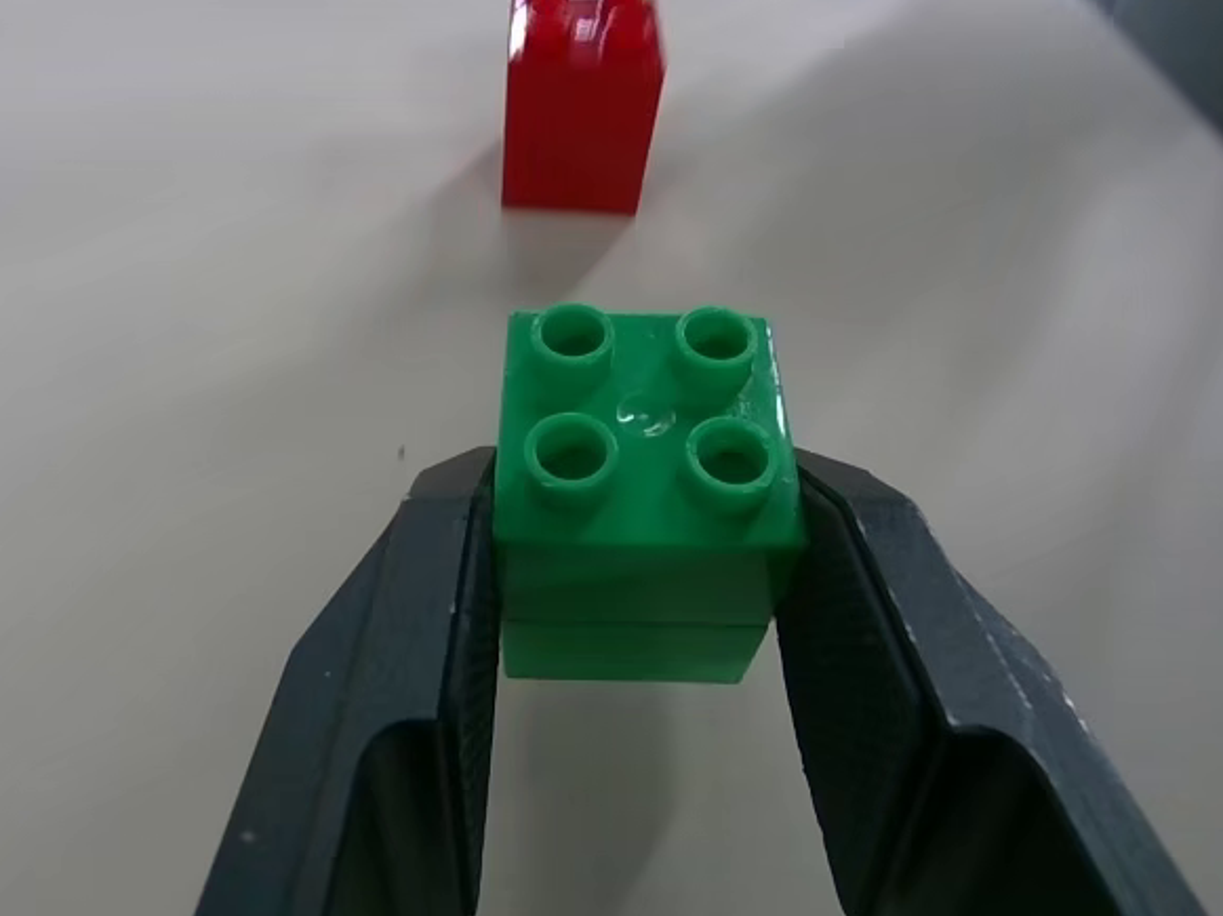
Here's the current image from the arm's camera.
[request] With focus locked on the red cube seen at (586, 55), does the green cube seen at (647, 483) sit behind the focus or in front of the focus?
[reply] in front of the focus
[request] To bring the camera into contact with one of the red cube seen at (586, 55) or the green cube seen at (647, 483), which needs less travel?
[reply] the green cube
